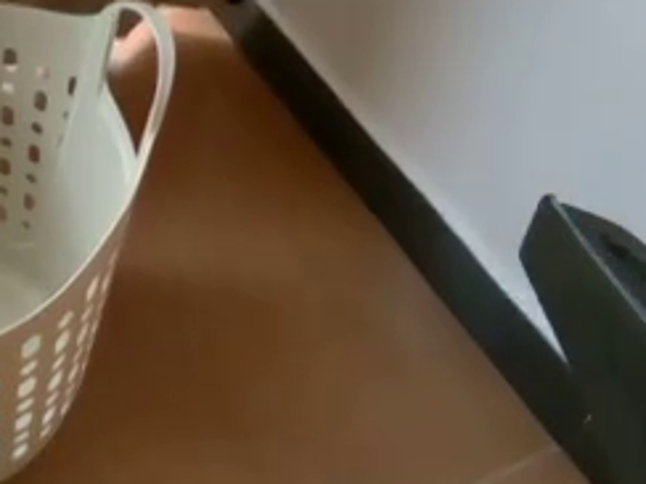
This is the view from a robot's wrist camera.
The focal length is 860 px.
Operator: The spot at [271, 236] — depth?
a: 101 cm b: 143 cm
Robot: a
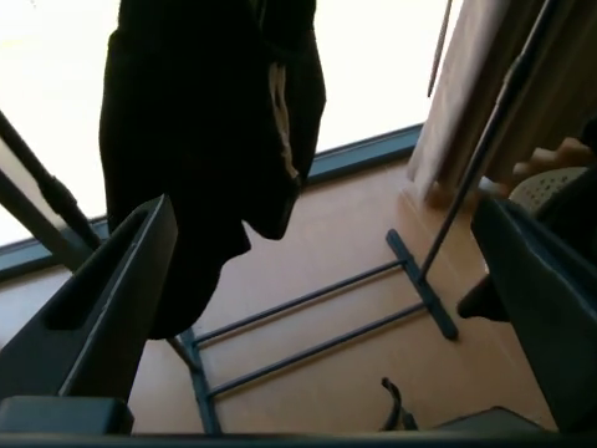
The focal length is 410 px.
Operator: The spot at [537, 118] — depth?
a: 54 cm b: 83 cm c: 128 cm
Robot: c
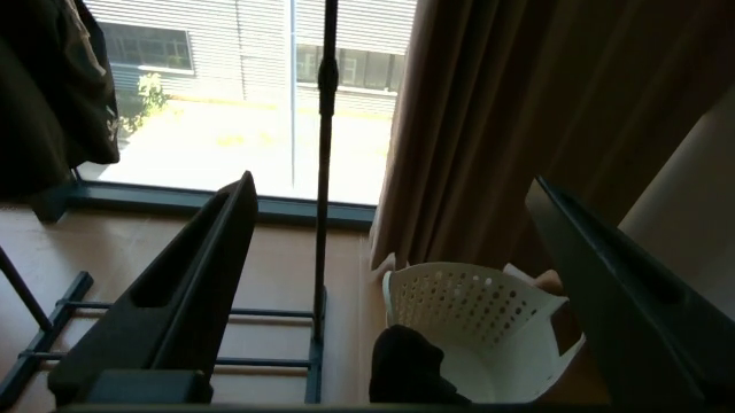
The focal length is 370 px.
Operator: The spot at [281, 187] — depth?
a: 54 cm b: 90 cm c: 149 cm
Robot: c
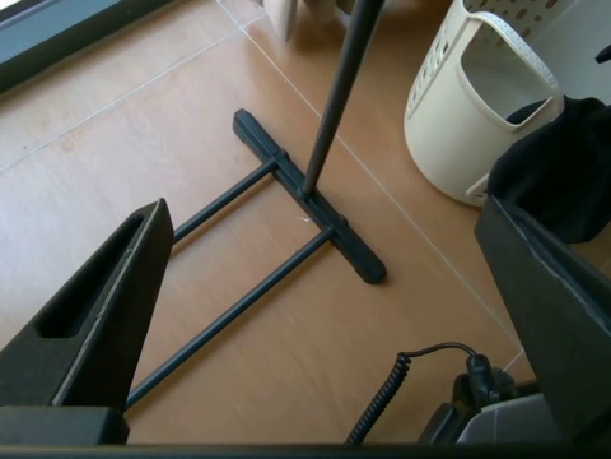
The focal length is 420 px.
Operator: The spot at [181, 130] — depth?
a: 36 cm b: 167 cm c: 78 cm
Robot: c
